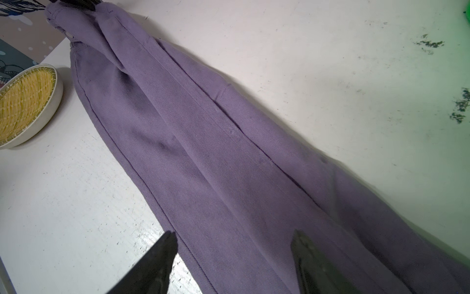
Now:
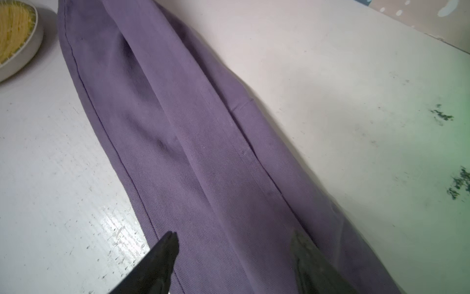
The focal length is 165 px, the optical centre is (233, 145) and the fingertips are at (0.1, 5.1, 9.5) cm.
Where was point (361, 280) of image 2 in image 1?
[364, 221]
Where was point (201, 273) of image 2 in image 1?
[211, 246]
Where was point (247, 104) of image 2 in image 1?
[226, 90]
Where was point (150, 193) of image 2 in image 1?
[159, 188]
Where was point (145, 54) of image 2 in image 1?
[140, 73]
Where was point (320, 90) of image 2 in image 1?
[296, 59]
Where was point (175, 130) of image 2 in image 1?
[171, 129]
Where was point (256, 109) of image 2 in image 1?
[234, 91]
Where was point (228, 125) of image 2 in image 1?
[214, 112]
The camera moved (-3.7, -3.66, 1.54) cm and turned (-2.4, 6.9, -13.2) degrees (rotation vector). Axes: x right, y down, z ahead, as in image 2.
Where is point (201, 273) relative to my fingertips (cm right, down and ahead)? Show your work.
In image 1: (211, 246)
Lens distortion: small
Corrected for the turn = (211, 246) rotated by (2.4, -6.9, 13.2) degrees = (169, 230)
Disparity in y = 230 - 273 = -43 px
Pixels from centre = 230 - 145 = 85 px
Depth = (focal length * move down - pixels from centre * move ahead) / disparity = (165 * (-3.66) - 85 * 1.54) / (-43) = (-603.9 - 130.9) / (-43) = -734.8 / (-43) = 17.1 cm
Right of the camera ≈ -3.4 cm
Down from the camera ≈ 12.4 cm
From the fingertips = (right, down, depth) - fingertips = (-3.4, 12.4, 17.1) - (0.1, 5.1, 9.5) = (-3.5, 7.3, 7.6) cm
Would the fingertips close on that exact spot? no
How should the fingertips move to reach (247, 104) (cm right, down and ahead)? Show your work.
In image 1: (226, 90)
Lens distortion: small
Corrected for the turn = (226, 90) rotated by (2.4, -6.9, 13.2) degrees = (220, 79)
Disparity in x = 220 - 247 = -27 px
Pixels from centre = 220 - 233 = -13 px
Depth = (focal length * move right - pixels from centre * move ahead) / disparity = (165 * (-3.7) - (-13) * 1.54) / (-27) = (-610.5 - (-20.02)) / (-27) = -590.48 / (-27) = 21.9 cm
Right of the camera ≈ 1.9 cm
Down from the camera ≈ -5.0 cm
From the fingertips = (right, down, depth) - fingertips = (1.9, -5.0, 21.9) - (0.1, 5.1, 9.5) = (1.8, -10.1, 12.4) cm
Would the fingertips close on that exact spot? no
